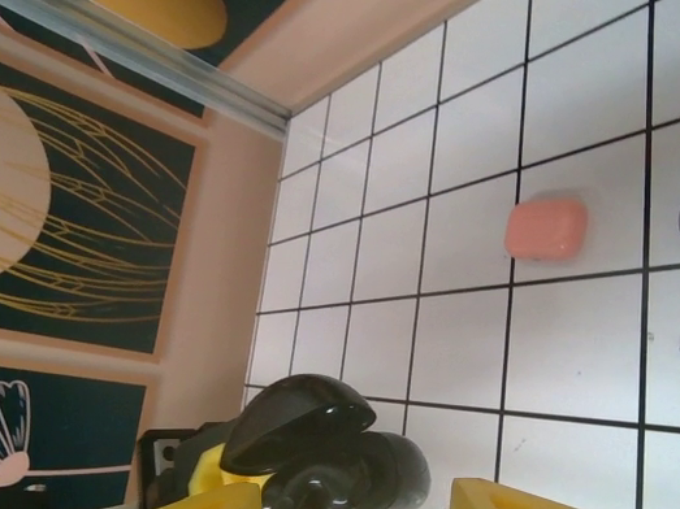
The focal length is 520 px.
Suppose the image is cut down the middle and the two halves trade places. Would the salmon case @ (549,227) then sit in the right-hand half?
no
If the salmon case @ (549,227) were pushed directly away from the centre of the photo, which way would it move in the image, left or right?
right
